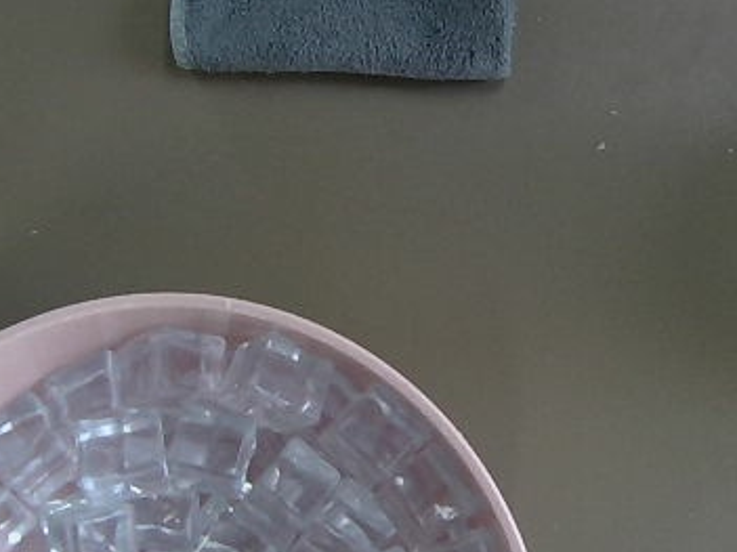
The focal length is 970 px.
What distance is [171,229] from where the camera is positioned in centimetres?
36.2

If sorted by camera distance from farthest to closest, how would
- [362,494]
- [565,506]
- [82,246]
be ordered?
[82,246] > [565,506] > [362,494]

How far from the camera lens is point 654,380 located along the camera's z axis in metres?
0.340

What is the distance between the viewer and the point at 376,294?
0.354 m

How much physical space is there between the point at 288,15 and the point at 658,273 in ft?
0.530

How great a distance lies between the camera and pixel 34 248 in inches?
14.37

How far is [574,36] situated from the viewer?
352mm

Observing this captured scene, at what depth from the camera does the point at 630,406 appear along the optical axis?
34.0cm

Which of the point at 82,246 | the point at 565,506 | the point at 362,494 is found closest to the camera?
the point at 362,494

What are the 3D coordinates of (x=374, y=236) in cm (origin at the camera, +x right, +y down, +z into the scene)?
(0.2, -1.5, 35.5)

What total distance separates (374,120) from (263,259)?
0.214ft

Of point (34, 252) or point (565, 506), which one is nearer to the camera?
point (565, 506)

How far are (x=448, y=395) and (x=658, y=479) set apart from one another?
7.9 centimetres

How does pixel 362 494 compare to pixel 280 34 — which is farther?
pixel 280 34

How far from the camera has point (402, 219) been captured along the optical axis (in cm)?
35.4

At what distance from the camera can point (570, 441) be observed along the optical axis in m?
0.341

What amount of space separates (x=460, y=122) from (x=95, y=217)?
0.454 ft

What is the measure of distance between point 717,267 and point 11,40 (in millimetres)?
274

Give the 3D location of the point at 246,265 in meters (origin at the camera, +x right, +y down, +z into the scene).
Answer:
(-0.044, -0.004, 0.359)

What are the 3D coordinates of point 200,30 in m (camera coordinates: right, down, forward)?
(-0.060, -0.088, 0.349)

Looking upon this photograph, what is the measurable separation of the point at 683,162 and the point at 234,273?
169 mm

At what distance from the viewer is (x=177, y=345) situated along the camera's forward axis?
274mm

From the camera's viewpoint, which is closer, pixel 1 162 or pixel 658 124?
pixel 658 124
